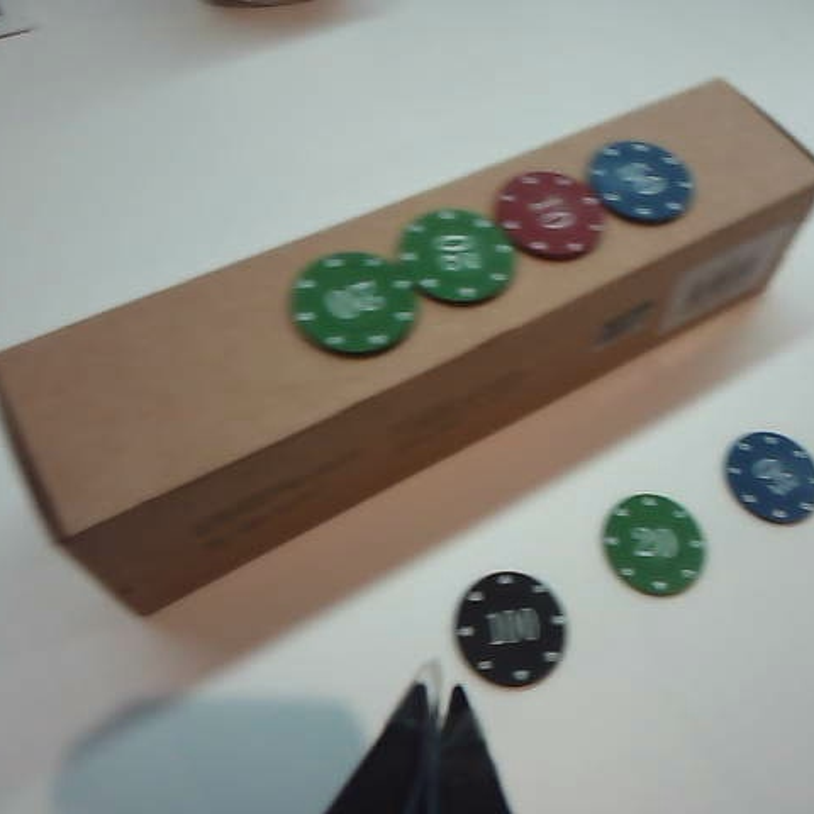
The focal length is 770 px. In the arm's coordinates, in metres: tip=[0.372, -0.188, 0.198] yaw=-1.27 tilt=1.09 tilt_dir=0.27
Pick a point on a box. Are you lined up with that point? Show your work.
Box: at (209, 409)
Where the gripper would land if it went straight down: below the image
Gap right in the image ≈ -0.071 m
Gap up in the image ≈ 0.096 m
Image right, in the arm's axes = (cos(yaw), sin(yaw)) = (cos(-1.27), sin(-1.27)) = (0.296, -0.955)
Image up, in the arm's axes = (-sin(yaw), cos(yaw)) = (0.955, 0.296)
Move = gap right × image right + gap up × image up = -0.071 × (0.296, -0.955) + 0.096 × (0.955, 0.296) = (0.071, 0.096) m
New position = tip + move = (0.372, -0.188) + (0.071, 0.096) = (0.443, -0.092) m
Distance to move = √(0.071² + 0.096²) = 0.119 m
Lined up (within 0.02 m)? 0.119 ≥ 0.02, so no
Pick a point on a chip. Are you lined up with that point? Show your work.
Chip: at (511, 630)
Where the gripper would land if it went straight down: below the image
Gap right in the image ≈ 0.020 m
Gap up in the image ≈ 0.061 m
Image right, in the arm's axes = (cos(yaw), sin(yaw)) = (cos(-1.27), sin(-1.27)) = (0.296, -0.955)
Image up, in the arm's axes = (-sin(yaw), cos(yaw)) = (0.955, 0.296)
Move = gap right × image right + gap up × image up = 0.020 × (0.296, -0.955) + 0.061 × (0.955, 0.296) = (0.064, -0.001) m
New position = tip + move = (0.372, -0.188) + (0.064, -0.001) = (0.436, -0.189) m
Distance to move = √(0.064² + (-0.001)²) = 0.064 m
Lined up (within 0.02 m)? 0.064 ≥ 0.02, so no
